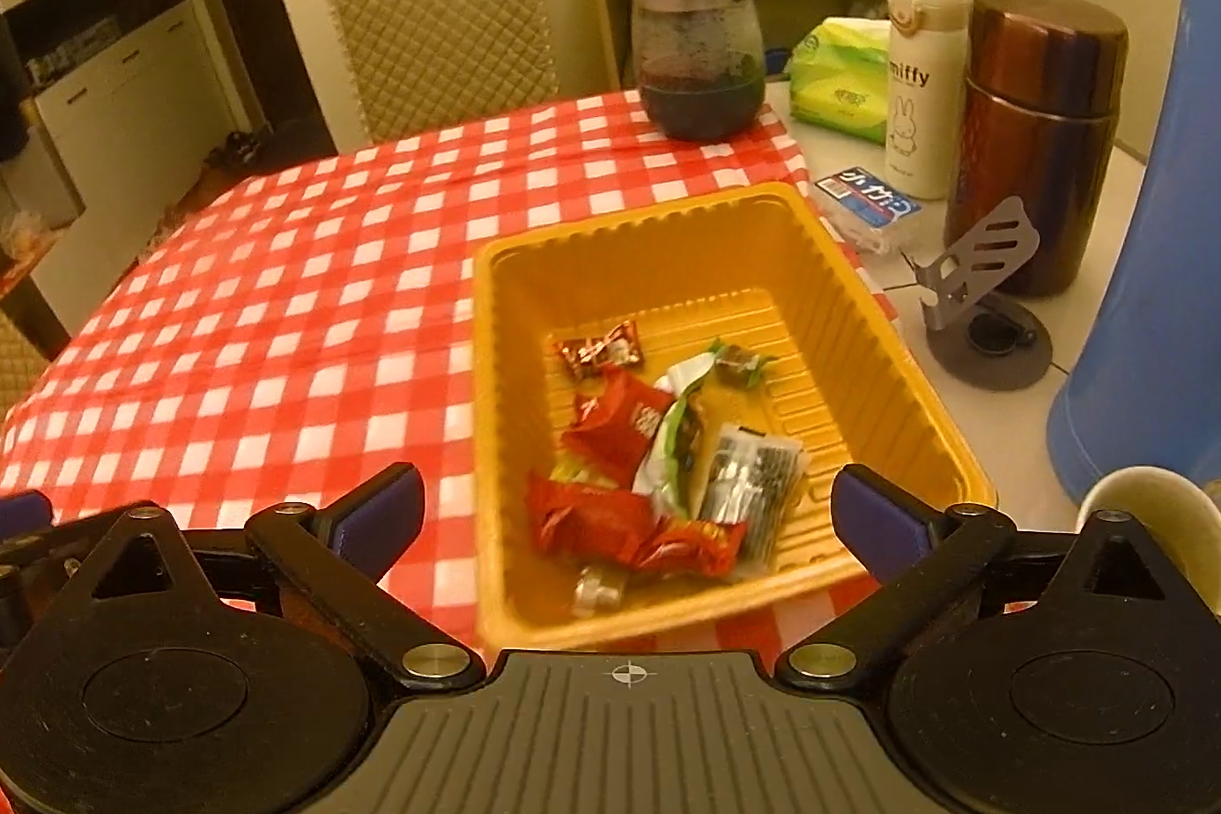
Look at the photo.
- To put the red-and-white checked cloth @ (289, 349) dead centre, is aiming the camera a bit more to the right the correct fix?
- No
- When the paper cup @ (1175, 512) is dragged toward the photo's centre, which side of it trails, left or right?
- Right
